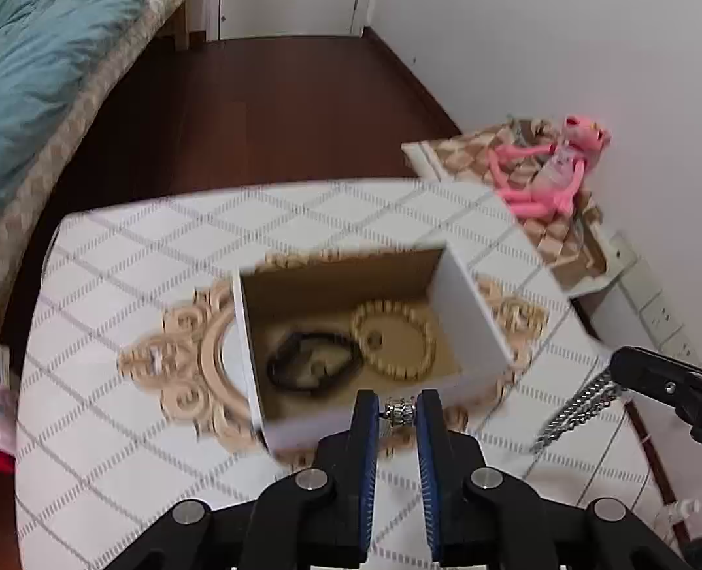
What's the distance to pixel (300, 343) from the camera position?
It's roughly 33.7 cm from the lens.

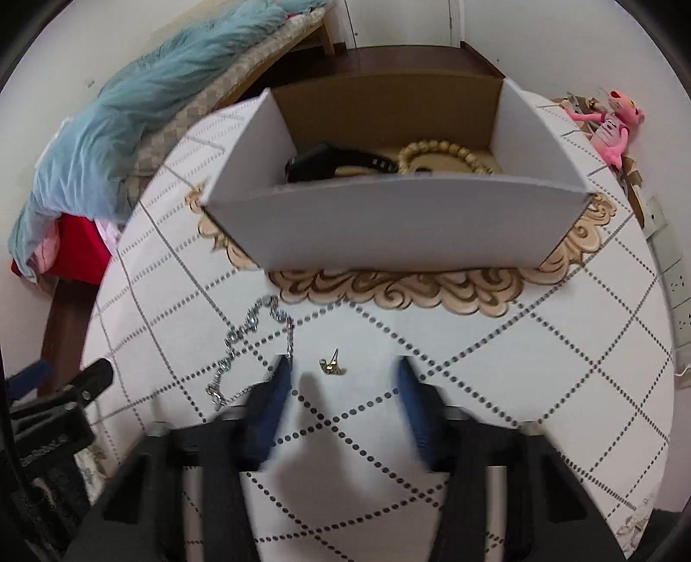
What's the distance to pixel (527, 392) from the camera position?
It's roughly 11.0 cm from the lens.

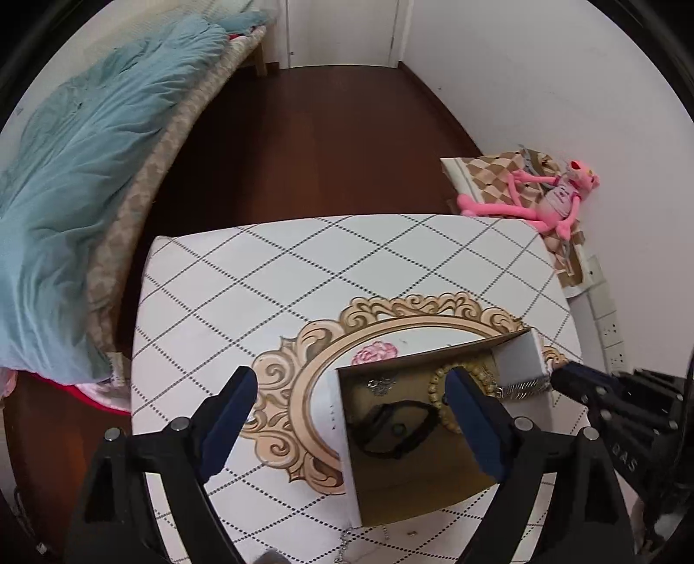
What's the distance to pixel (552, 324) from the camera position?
It's roughly 27.6 cm from the lens.

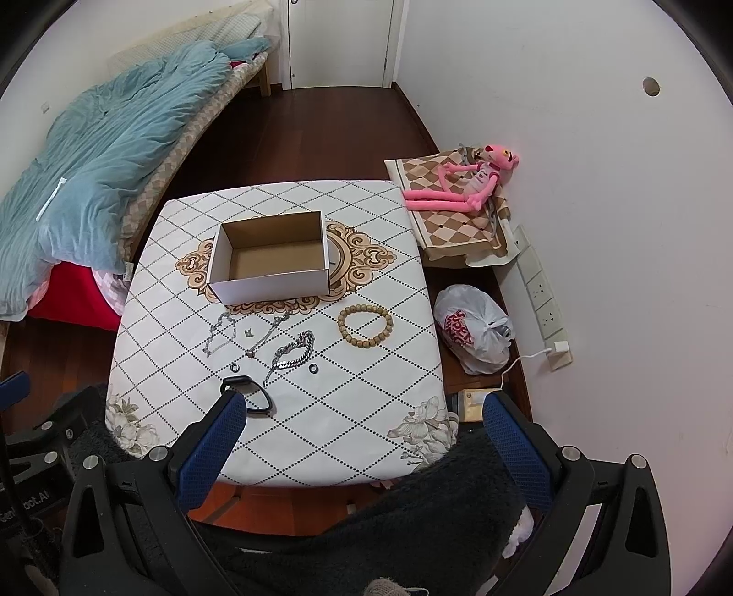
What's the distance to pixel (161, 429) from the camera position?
It's roughly 32.5 cm from the lens.

